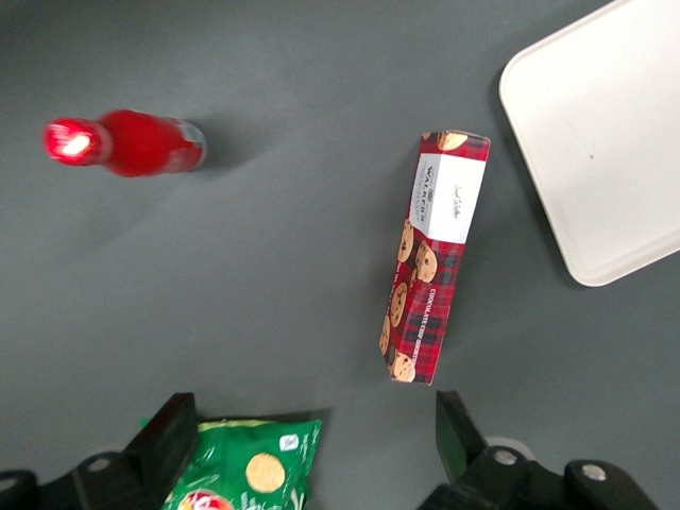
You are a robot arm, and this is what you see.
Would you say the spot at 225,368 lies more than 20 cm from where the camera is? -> Yep
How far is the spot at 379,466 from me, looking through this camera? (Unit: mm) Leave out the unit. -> 521
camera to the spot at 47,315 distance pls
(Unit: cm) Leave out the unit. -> 46.0
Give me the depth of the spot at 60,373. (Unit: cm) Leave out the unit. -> 47.8
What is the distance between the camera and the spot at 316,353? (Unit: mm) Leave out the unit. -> 480
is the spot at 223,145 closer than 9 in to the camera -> Nope
